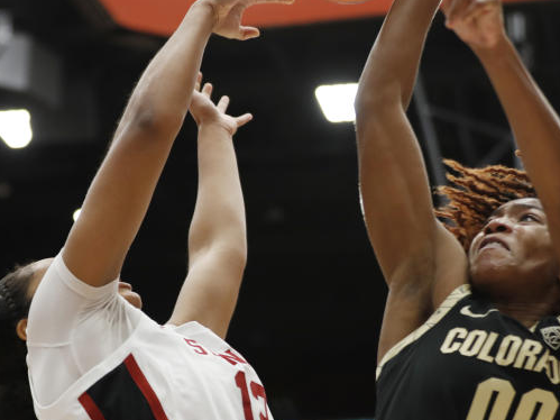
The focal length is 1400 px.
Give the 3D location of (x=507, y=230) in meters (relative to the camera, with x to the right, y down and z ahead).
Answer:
(0.46, 0.04, 2.83)

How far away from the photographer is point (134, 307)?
289cm

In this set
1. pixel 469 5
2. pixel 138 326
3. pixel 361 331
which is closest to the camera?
pixel 469 5

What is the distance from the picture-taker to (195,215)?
3530 mm

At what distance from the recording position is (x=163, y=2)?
307 inches

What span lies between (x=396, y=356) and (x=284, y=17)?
534 centimetres

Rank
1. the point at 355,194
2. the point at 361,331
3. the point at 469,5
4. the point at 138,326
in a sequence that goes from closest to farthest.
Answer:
1. the point at 469,5
2. the point at 138,326
3. the point at 355,194
4. the point at 361,331

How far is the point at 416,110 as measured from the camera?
10.5 m

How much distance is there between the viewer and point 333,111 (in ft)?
29.5

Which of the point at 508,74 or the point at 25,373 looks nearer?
the point at 508,74

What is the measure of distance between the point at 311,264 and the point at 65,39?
5008 millimetres

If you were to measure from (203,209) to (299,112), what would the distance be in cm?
762

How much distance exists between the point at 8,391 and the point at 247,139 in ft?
27.1

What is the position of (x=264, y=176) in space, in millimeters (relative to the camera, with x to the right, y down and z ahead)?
(-129, -274, 11584)

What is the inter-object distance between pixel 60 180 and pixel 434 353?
30.1 feet

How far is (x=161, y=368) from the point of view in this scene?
2.74 meters

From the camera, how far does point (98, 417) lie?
268cm

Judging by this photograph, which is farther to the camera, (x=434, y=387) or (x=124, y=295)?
(x=124, y=295)

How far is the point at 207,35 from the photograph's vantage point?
9.92 feet

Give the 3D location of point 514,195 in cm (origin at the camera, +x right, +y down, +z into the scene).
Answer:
(53, -3, 313)

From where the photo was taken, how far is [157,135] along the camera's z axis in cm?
274

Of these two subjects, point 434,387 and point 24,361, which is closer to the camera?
point 434,387

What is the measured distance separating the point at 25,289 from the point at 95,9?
5.09 metres
